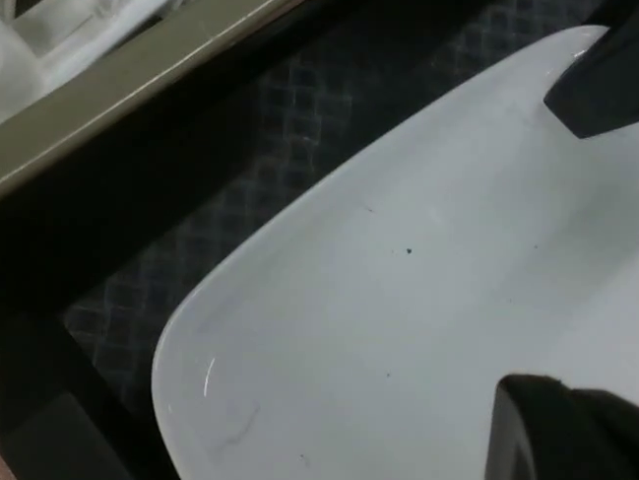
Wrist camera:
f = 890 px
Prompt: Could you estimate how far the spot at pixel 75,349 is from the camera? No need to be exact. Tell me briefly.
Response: I'd say 27 cm.

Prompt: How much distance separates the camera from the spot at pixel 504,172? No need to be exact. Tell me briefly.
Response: 33 cm.

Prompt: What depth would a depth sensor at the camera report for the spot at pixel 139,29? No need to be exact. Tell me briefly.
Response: It's 29 cm away.

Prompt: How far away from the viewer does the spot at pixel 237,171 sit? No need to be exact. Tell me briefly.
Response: I'd estimate 30 cm.

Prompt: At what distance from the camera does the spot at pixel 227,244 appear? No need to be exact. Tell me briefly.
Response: Roughly 30 cm.

